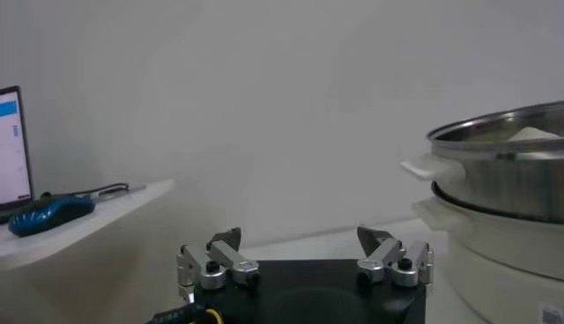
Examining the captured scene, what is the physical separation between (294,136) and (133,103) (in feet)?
1.277

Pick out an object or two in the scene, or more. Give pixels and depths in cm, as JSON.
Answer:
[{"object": "lit screen", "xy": [11, 146], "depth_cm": 58.7}]

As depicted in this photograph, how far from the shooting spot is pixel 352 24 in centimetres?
61.6

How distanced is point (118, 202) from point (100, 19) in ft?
1.501

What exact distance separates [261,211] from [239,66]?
1.119 ft

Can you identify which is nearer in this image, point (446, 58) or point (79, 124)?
point (446, 58)

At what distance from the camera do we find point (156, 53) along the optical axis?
0.657 metres

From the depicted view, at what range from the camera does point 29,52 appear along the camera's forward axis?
2.230ft

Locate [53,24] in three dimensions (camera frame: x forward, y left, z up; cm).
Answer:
(66.4, 53.6, 32.5)

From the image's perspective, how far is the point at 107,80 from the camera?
2.220ft

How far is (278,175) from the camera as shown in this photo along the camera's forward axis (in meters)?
0.684

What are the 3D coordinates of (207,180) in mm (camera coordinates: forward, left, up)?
(699, 186, -37)

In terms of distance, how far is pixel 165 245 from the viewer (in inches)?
29.05

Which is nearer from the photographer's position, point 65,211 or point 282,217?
point 65,211

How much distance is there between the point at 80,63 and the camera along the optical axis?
675mm

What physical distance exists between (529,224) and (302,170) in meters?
0.459

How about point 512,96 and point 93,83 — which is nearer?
point 512,96

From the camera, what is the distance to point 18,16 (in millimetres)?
667
